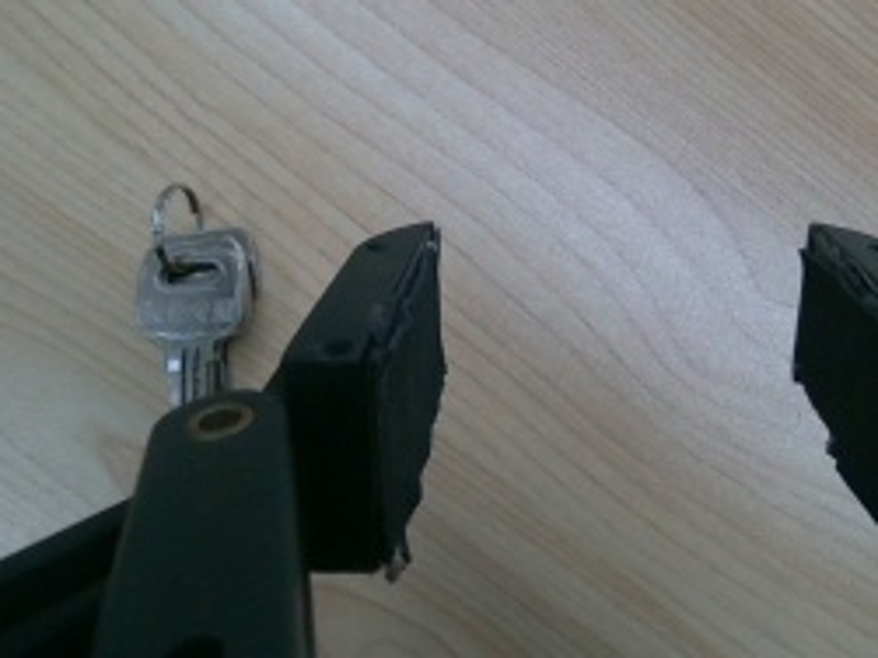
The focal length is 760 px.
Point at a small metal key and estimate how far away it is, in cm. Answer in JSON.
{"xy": [197, 271], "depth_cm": 17.2}
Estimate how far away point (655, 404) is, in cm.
18.1
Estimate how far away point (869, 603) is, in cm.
17.4
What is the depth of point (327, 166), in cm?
18.8
